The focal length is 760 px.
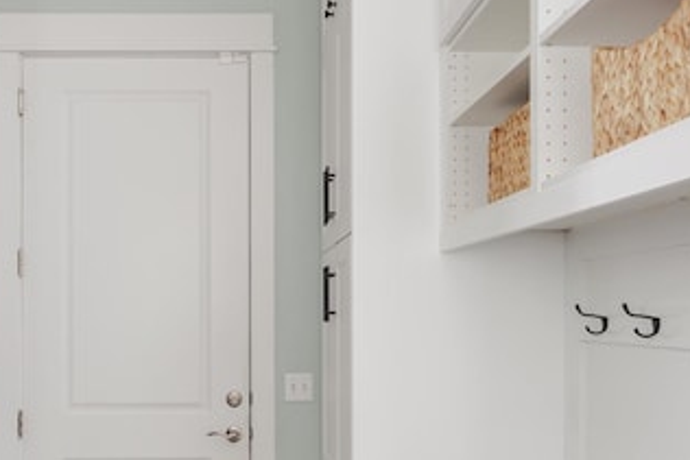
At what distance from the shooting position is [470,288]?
210 centimetres

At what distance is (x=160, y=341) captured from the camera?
2718 mm

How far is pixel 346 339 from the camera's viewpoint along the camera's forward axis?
85.1 inches

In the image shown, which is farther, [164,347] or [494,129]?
[164,347]

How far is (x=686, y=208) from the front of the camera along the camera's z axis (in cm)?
155

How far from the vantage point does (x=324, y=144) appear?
277 centimetres

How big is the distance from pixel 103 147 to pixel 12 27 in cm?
55

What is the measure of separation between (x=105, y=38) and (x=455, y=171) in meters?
1.46

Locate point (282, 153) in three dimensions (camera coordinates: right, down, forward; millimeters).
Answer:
(-237, -278, 2850)

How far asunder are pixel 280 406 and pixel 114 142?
115 cm

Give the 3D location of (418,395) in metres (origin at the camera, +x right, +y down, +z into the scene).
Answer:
(0.19, 0.45, 2.04)

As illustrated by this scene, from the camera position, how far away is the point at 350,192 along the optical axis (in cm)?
213

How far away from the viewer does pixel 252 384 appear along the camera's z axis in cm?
273

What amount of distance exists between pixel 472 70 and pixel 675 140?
113 centimetres

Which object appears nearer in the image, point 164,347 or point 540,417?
point 540,417

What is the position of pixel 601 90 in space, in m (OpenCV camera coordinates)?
(0.43, -0.23, 1.40)

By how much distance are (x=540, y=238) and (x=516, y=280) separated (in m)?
0.13

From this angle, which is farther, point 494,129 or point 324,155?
point 324,155

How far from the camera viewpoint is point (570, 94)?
1.54 meters

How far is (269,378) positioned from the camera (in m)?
2.73

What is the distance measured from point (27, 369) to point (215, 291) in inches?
29.6
